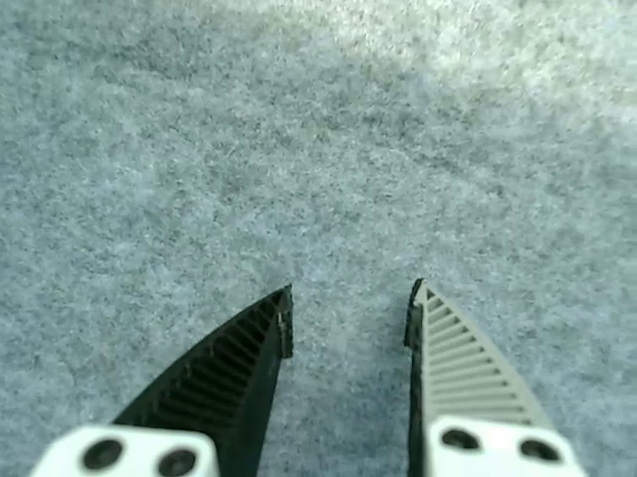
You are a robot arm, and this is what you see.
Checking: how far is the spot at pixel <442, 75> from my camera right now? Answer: Roughly 122mm.
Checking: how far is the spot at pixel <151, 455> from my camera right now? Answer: Roughly 70mm.
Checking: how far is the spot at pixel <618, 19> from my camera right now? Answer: Roughly 119mm.
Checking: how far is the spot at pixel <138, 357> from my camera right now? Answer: Roughly 136mm.
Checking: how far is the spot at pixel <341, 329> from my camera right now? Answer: Roughly 133mm.
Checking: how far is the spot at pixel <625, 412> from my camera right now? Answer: Roughly 137mm.
